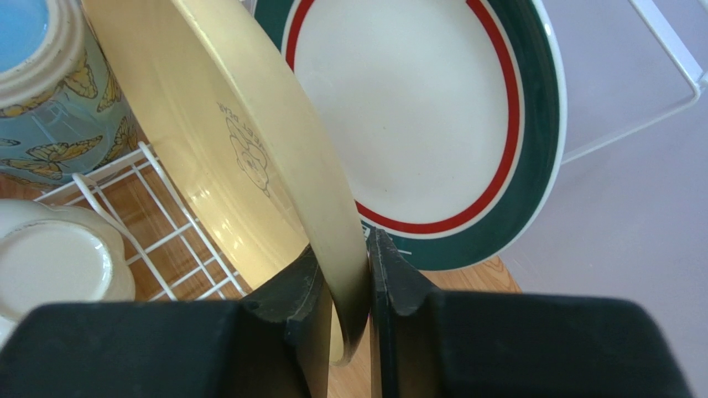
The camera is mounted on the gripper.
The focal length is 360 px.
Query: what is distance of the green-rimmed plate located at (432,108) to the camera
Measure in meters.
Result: 0.191 meters or so.
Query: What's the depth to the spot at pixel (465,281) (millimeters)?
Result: The camera is 368 millimeters from the spot at pixel (465,281).
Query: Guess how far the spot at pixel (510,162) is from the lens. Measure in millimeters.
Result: The spot at pixel (510,162) sits about 166 millimeters away.
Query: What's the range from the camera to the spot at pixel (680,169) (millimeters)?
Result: 221 millimeters from the camera.
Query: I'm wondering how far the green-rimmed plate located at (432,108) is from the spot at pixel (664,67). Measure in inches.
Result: 5.5 inches
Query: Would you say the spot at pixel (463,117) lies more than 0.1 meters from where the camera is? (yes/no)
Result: Yes
